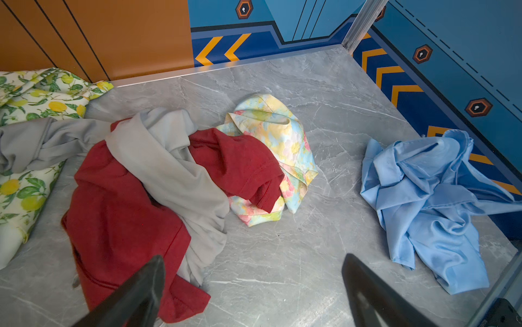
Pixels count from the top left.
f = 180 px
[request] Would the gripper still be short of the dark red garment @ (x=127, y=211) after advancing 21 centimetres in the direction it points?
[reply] no
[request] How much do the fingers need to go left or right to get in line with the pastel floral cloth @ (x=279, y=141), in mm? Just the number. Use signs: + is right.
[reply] +47
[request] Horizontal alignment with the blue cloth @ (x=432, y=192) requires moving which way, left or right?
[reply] right
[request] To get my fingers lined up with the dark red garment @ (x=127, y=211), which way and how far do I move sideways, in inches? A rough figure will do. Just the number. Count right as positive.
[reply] -6
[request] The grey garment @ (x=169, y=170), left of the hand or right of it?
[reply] left
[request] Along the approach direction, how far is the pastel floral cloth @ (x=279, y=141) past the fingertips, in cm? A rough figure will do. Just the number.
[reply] 24
